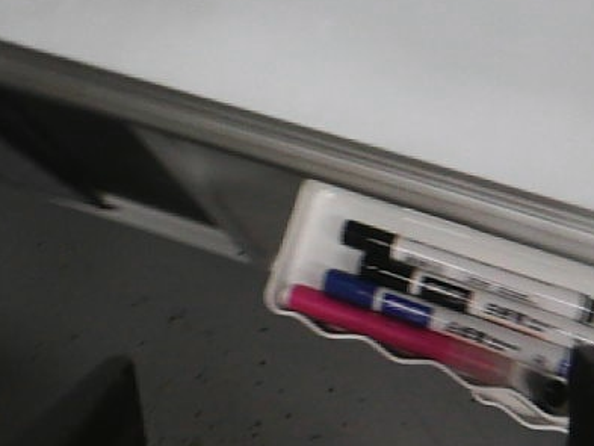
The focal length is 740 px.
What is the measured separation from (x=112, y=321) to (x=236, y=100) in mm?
953

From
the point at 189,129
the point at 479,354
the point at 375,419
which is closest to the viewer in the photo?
the point at 189,129

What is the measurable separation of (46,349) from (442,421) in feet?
2.006

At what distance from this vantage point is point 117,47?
0.291m

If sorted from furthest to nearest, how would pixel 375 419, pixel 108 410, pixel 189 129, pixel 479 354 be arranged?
pixel 375 419
pixel 479 354
pixel 189 129
pixel 108 410

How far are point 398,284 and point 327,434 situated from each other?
701mm

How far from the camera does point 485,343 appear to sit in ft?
1.283

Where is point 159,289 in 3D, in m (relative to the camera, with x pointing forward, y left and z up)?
(1.178, 0.213, -0.103)

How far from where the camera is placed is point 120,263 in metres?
1.206

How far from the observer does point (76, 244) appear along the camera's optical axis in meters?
1.232

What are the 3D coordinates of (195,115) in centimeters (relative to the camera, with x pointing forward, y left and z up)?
(29.0, 3.9, 4.2)

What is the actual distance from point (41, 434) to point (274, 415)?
1018 millimetres

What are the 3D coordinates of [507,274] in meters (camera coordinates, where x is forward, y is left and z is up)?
(0.396, -0.114, -0.028)

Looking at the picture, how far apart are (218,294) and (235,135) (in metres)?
0.888

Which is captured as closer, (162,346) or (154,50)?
(154,50)

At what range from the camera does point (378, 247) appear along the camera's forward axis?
41.6 cm

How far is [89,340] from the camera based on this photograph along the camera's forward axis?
3.851 ft

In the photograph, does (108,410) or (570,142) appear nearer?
(108,410)

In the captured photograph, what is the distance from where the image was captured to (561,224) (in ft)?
0.815

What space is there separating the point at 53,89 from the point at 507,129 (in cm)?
18.3

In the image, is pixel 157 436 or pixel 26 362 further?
pixel 26 362

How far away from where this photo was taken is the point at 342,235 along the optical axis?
0.425 m

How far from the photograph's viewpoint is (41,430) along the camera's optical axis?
9.4cm
